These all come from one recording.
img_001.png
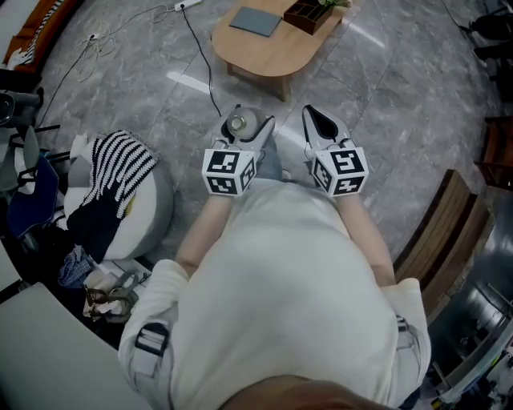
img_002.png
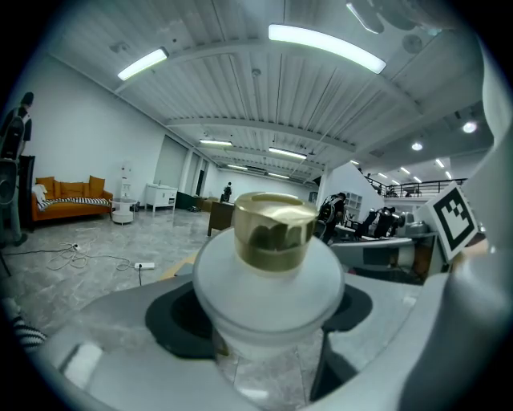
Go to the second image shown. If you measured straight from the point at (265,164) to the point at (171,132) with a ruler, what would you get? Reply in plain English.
Looks like 11.9 feet.
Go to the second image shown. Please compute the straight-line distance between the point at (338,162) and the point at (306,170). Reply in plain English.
Around 4.9 feet, point to point.
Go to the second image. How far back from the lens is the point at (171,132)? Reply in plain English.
Estimated at 10.1 feet.
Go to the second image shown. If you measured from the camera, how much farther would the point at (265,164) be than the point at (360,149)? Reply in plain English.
About 8.8 feet.
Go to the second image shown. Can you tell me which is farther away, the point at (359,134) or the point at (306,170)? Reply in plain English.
The point at (306,170), I'd say.
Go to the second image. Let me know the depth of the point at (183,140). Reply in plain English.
Roughly 12.1 feet.
